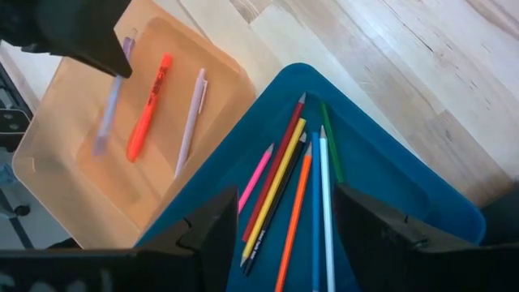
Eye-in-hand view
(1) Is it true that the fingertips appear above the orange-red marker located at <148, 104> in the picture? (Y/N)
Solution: N.
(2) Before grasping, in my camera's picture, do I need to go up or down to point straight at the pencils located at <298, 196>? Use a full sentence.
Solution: Per the wrist feed, pointing the jaws at the pencils located at <298, 196> needs a move down.
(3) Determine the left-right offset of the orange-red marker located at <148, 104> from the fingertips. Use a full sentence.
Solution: Compared with the fingertips, the orange-red marker located at <148, 104> sits off to the side by 0.145 m left.
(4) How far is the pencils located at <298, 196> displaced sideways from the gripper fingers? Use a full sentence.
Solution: The side offset from the fingertips to the pencils located at <298, 196> works out to 0.029 m right.
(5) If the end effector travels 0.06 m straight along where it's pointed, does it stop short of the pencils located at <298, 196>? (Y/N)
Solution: Y
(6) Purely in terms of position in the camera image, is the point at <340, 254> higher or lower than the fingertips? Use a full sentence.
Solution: The point at <340, 254> is lower in the camera image.
